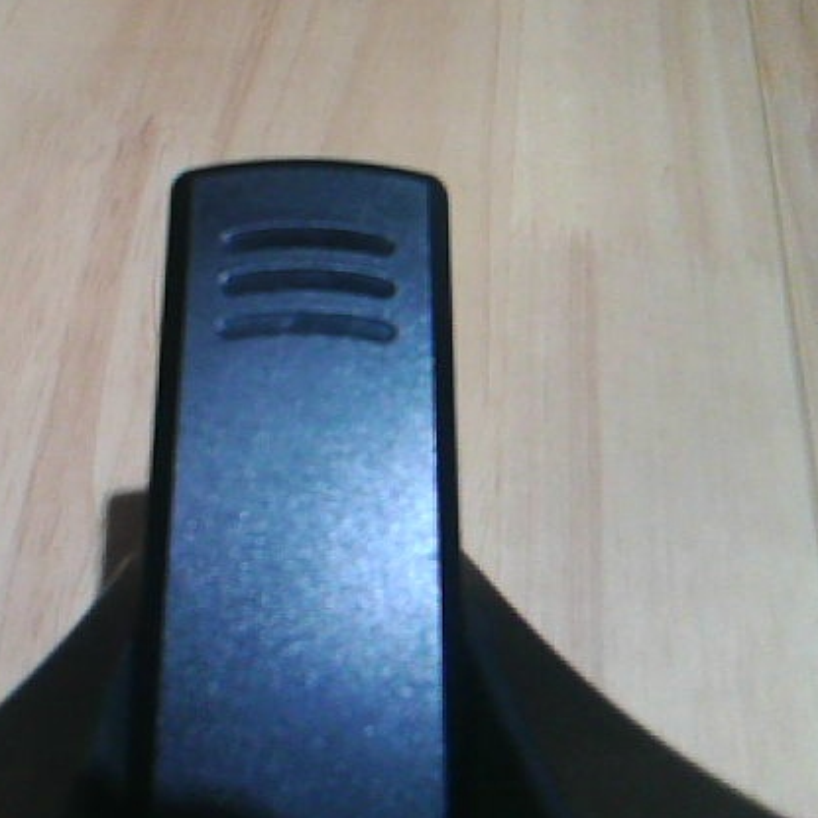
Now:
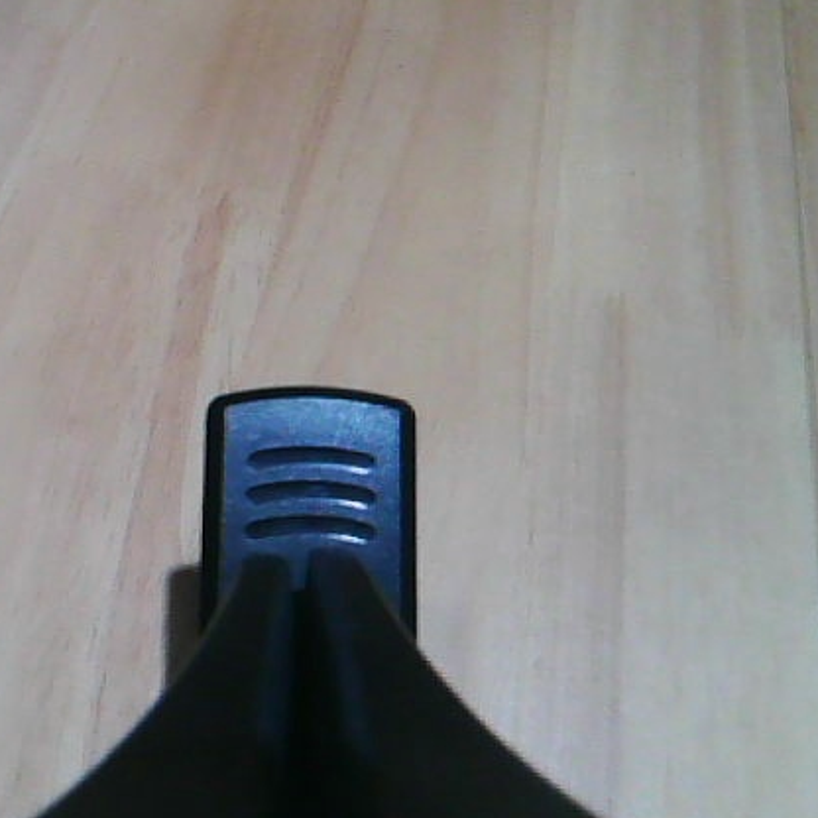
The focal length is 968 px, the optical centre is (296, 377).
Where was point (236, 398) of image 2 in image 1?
moved
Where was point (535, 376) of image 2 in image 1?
[498, 314]
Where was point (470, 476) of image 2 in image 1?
hidden
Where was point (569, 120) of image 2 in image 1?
[525, 54]
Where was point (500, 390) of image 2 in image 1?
[459, 328]
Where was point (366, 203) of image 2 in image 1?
[308, 131]
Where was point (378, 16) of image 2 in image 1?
out of view
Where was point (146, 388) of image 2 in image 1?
[55, 322]
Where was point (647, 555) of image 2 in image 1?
[627, 505]
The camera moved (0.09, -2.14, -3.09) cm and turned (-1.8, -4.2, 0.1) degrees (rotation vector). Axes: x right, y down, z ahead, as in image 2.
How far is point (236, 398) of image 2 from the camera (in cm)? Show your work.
In image 1: it moved, so can't triangulate
Depth ≈ 14.3 cm
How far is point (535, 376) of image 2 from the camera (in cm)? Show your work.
In image 1: (498, 314)
Lens distortion: small
Without the rotation = (498, 314) rotated by (1.8, 4.2, -0.1) degrees = (574, 282)
Shift in y = 282 - 376 = -94 px
Pixels from centre = 282 - 377 = -95 px
Depth = (focal length × move down - pixels from centre × move ahead) / shift = (968 × (-2.14) - (-95) × (-3.09)) / (-94) = (-2071.52 - 293.55) / (-94) = -2365.07 / (-94) = 25.2 cm
